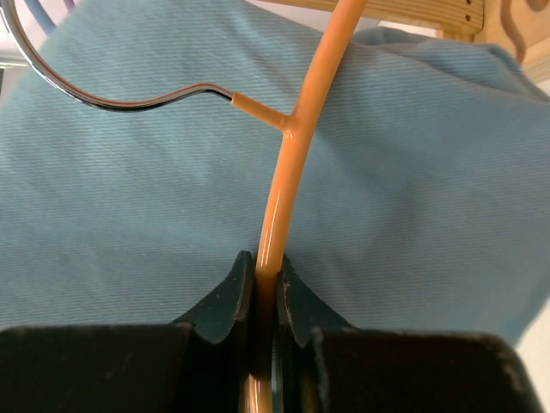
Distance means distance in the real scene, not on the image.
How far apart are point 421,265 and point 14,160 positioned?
173 millimetres

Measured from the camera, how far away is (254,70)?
5.03 inches

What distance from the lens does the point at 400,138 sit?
0.137 meters

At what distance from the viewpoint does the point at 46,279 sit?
0.135m

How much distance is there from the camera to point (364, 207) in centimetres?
14.5

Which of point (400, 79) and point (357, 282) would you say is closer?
point (400, 79)

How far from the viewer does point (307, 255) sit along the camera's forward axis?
0.143 metres

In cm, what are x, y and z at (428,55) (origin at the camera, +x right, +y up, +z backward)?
(6.4, 6.4, -13.9)

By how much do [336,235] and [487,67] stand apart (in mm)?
92

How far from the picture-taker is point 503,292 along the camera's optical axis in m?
0.154

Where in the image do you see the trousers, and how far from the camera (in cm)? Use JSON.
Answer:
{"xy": [129, 215], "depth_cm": 13.5}

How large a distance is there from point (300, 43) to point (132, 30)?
0.064 meters

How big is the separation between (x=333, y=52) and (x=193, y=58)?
2.12 inches

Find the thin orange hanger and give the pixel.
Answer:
(296, 129)

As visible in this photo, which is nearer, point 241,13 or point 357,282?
point 241,13

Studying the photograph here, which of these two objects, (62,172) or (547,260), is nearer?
(62,172)

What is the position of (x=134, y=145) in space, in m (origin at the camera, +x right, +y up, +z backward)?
(-0.055, 0.025, -0.130)

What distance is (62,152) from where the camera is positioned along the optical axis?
131 millimetres

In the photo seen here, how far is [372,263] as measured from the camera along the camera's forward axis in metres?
0.148
